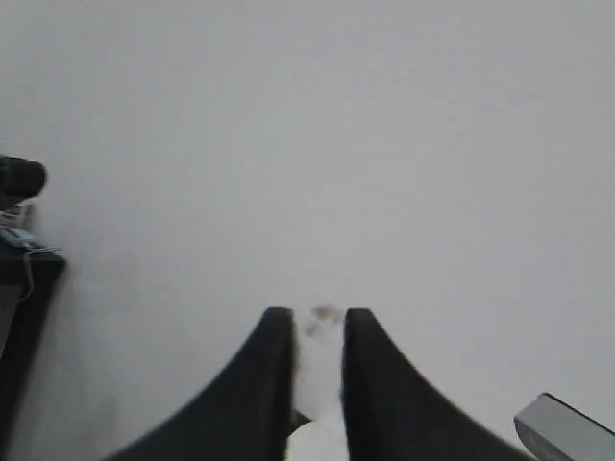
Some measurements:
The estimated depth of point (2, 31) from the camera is 0.517 meters.
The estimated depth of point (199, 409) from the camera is 0.073 meters.
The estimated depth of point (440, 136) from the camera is 0.325 meters.
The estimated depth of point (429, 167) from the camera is 0.325 meters.
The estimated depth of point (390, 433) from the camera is 0.067 meters.
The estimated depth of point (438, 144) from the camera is 0.325 meters.
